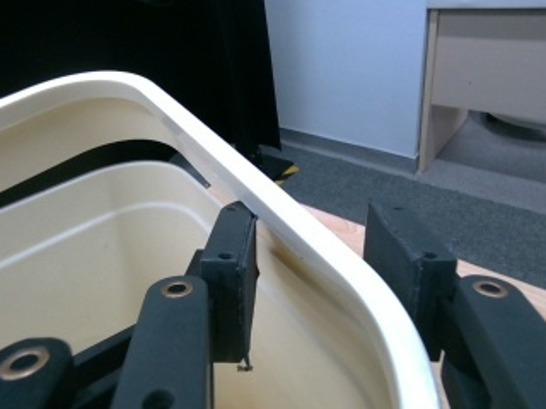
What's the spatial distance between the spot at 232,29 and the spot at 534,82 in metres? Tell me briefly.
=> Best guess: 1.09 metres.
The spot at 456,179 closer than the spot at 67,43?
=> no
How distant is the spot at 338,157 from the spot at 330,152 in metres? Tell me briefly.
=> Somewhere around 0.07 metres.
